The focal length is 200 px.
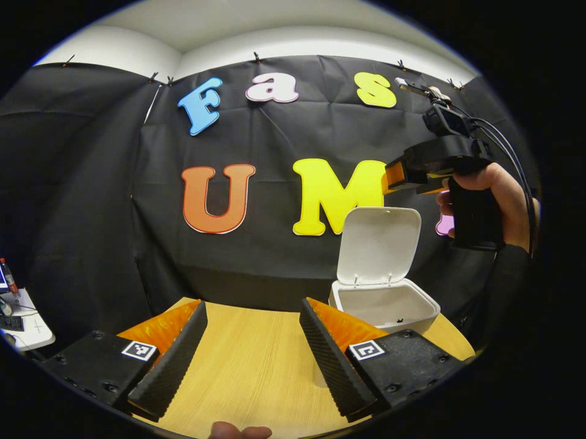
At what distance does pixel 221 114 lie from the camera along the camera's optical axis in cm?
63.1

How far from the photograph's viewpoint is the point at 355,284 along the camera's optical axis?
40.0 centimetres

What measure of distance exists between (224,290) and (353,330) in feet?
2.24

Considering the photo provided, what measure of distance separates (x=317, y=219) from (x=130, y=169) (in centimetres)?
75.4

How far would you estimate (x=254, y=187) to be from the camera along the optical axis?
65.2 cm

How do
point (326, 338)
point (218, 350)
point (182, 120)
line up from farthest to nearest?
point (182, 120) → point (218, 350) → point (326, 338)

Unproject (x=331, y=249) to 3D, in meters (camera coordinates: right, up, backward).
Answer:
(0.133, -0.116, -0.647)

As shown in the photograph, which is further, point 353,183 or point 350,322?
point 353,183

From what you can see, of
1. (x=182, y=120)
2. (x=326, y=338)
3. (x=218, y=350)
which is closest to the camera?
(x=326, y=338)

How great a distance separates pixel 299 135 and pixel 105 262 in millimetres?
890

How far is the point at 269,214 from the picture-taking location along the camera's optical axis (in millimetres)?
654

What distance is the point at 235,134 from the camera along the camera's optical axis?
25.33 inches

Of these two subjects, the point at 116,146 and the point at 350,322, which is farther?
the point at 116,146

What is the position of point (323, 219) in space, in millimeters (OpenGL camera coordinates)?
(107, 1, -660)

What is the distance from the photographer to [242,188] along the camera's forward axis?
0.65 metres

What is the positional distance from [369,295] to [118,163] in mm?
934

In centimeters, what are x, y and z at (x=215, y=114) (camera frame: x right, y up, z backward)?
(-29.0, 48.1, -62.2)

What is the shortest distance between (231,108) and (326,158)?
0.45m

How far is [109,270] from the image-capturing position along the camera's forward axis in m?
0.44

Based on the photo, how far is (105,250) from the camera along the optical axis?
1.427 feet

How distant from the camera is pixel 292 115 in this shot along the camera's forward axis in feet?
2.08

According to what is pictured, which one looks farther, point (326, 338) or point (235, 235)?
point (235, 235)

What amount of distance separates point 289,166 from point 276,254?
1.138ft
